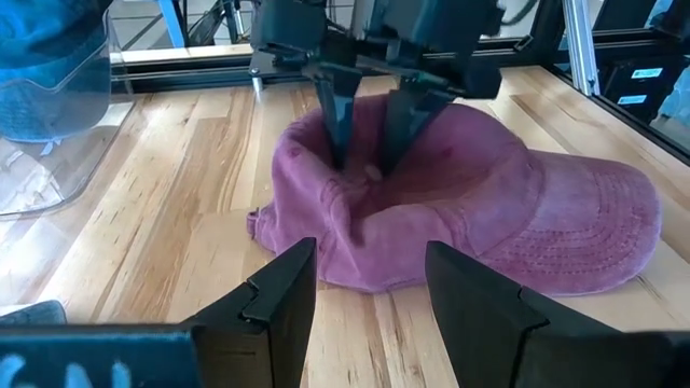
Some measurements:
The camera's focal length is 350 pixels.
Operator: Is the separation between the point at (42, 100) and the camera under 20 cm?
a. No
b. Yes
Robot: a.
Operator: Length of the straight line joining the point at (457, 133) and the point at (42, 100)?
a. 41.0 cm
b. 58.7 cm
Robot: a.
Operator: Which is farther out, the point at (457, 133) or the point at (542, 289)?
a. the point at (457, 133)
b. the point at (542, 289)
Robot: a.
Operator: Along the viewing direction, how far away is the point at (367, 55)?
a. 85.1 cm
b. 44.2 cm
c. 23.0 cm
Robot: c.
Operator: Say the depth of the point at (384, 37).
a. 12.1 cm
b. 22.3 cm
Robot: b.
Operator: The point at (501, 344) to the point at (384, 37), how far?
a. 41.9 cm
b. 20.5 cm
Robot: b.
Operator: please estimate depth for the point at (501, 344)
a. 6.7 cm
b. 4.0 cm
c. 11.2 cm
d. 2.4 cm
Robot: a.
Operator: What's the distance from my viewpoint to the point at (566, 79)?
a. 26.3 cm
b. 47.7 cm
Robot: b.
